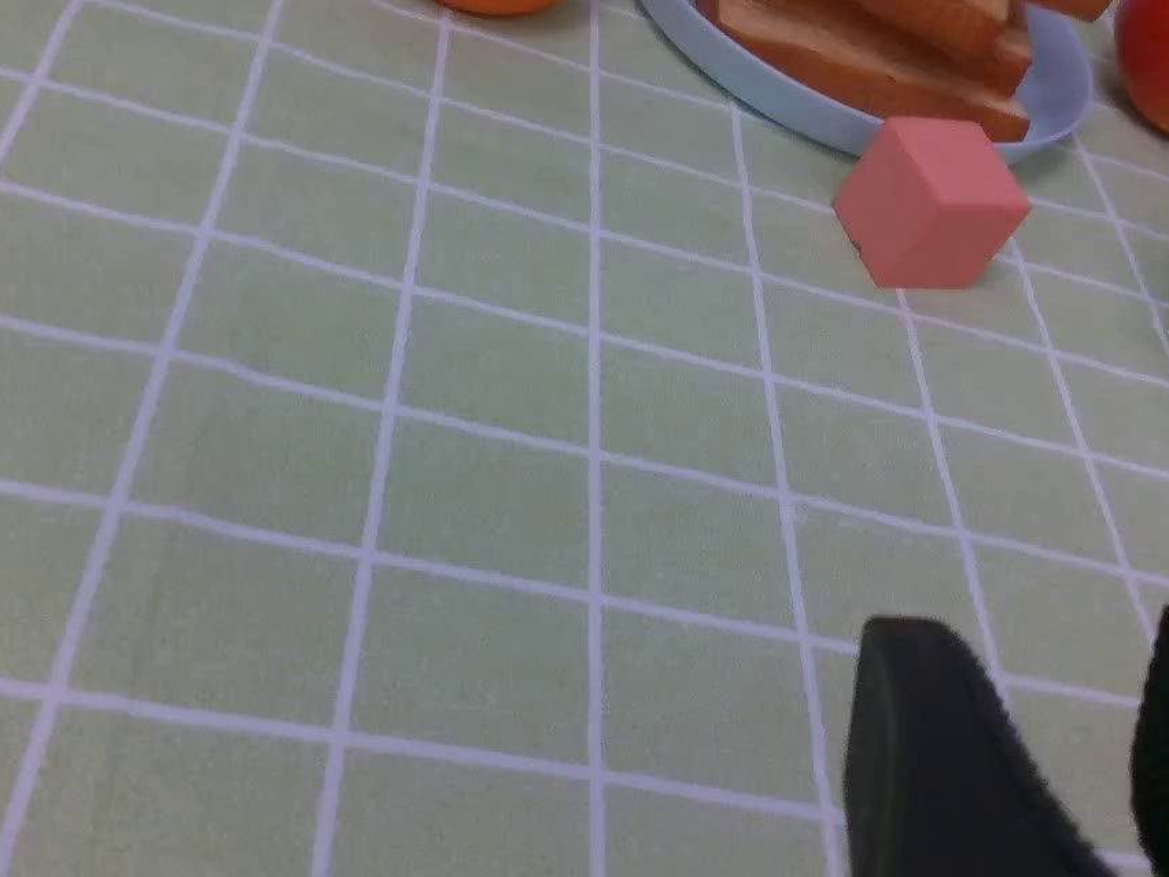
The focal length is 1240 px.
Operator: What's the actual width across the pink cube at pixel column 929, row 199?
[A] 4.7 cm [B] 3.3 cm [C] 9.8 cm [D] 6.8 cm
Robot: [A]
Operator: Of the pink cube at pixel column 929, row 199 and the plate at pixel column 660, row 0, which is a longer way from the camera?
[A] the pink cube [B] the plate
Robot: [B]
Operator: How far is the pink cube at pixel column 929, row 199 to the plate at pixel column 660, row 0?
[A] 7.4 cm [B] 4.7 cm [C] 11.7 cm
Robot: [C]
